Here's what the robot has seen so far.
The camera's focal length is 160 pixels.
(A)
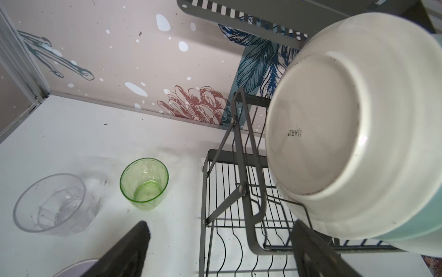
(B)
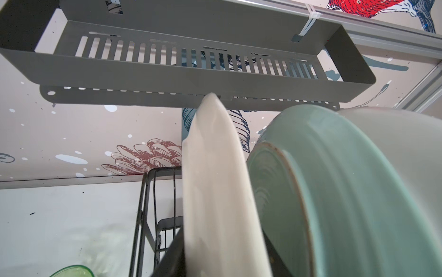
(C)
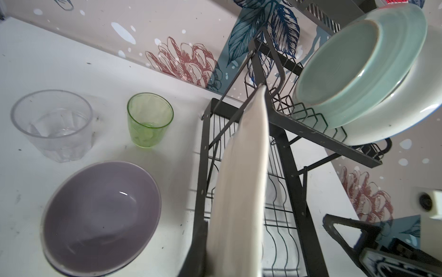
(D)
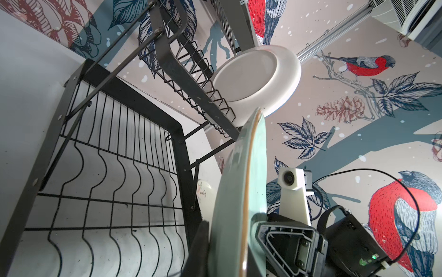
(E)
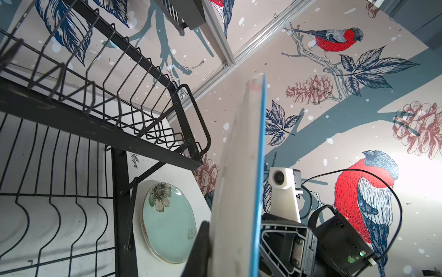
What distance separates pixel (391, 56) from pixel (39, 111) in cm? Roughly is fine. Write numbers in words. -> eighty-eight centimetres
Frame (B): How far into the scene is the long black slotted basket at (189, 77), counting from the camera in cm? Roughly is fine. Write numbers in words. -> sixteen centimetres
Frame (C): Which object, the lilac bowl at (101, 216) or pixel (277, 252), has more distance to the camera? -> pixel (277, 252)
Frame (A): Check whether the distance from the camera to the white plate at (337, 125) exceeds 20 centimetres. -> no
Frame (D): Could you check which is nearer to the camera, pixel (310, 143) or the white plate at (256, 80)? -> the white plate at (256, 80)
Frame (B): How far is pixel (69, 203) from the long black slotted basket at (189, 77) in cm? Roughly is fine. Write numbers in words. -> forty-six centimetres
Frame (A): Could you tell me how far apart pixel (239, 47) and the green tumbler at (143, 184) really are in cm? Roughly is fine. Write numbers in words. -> thirty-nine centimetres
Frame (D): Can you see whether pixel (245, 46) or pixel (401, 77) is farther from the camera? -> pixel (401, 77)
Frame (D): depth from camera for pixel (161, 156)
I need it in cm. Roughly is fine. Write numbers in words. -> forty-four centimetres
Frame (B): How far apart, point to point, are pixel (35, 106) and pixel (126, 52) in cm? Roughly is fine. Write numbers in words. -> twenty-seven centimetres
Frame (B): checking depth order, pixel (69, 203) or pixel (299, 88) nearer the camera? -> pixel (299, 88)
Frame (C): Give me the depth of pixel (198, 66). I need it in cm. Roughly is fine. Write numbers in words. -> fifty-five centimetres
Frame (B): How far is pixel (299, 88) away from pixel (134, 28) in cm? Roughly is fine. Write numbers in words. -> twenty-four centimetres
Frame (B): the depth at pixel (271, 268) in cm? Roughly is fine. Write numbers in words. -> six centimetres
